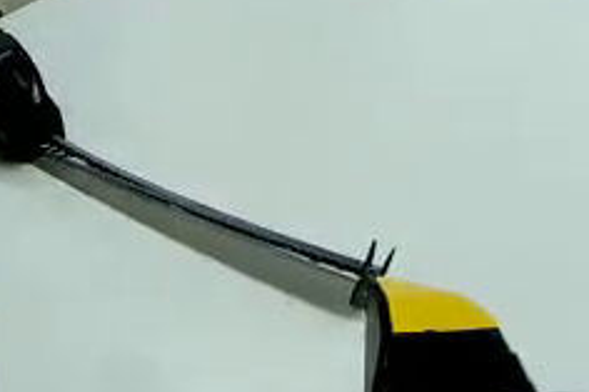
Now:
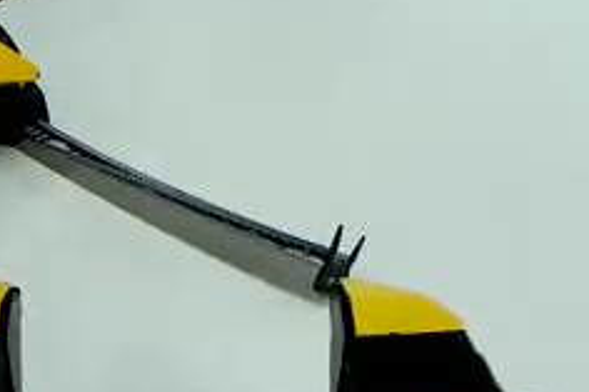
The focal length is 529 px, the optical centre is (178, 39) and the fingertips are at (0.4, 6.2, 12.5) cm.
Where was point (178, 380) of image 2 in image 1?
out of view
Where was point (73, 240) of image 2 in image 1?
[93, 255]
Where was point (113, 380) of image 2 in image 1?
out of view
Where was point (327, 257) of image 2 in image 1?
[362, 271]
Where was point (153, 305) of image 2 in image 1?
[182, 321]
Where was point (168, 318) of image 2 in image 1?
[198, 333]
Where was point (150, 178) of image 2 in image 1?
[176, 195]
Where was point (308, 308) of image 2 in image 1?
[342, 323]
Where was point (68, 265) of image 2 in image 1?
[87, 279]
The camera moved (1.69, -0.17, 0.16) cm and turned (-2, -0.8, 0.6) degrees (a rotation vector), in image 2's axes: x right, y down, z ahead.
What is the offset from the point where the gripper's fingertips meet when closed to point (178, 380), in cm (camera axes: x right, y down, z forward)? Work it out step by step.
Match in image 1: out of view, so can't triangulate
Depth ≈ 16.1 cm
Right of the camera ≈ 0.0 cm
Down from the camera ≈ 12.2 cm
Offset = (right, down, depth) - fingertips = (0.0, 12.2, 16.1) - (0.4, 6.2, 12.5) = (-0.4, 6.0, 3.6) cm
If I closed now, would that point be between the fingertips? no
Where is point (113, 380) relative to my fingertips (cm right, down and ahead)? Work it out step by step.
Match in image 1: out of view, so can't triangulate
Depth ≈ 16.7 cm
Right of the camera ≈ -2.4 cm
Down from the camera ≈ 12.8 cm
Offset = (right, down, depth) - fingertips = (-2.4, 12.8, 16.7) - (0.4, 6.2, 12.5) = (-2.8, 6.6, 4.2) cm
If I closed now, would that point be between the fingertips? no
